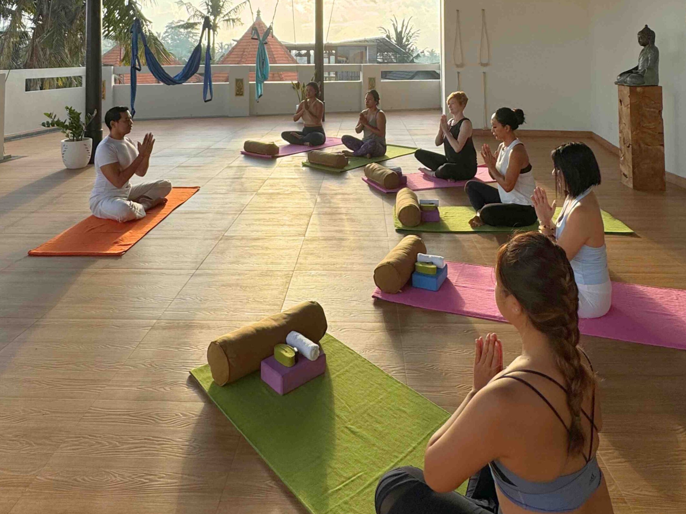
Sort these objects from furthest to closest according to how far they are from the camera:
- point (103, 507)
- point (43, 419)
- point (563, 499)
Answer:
point (43, 419), point (103, 507), point (563, 499)

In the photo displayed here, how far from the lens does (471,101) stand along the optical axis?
421 inches

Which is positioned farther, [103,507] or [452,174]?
[452,174]

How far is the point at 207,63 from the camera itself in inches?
425

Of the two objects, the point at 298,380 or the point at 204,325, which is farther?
the point at 204,325

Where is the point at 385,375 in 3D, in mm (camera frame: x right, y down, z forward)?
(173, 479, 2676)

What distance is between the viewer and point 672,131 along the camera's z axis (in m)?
6.48

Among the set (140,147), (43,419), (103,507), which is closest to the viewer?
(103,507)

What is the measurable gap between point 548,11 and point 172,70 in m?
7.89

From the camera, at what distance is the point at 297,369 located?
2.57m

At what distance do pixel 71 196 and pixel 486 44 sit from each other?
707 centimetres

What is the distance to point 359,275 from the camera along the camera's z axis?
3881mm

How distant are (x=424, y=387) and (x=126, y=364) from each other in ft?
4.13

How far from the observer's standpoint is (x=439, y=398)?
2.53 metres

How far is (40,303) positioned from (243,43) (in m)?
27.3

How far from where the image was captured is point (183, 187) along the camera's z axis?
633 cm

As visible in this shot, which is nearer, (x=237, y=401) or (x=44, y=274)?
(x=237, y=401)

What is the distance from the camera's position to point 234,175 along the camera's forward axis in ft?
23.1

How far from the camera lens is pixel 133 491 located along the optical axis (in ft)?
6.52

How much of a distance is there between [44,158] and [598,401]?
27.2ft

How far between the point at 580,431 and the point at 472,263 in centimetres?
286

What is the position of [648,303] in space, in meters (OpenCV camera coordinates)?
(1.54, 0.24, 3.37)

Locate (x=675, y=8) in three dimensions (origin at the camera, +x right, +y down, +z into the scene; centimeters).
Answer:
(317, -237, 638)
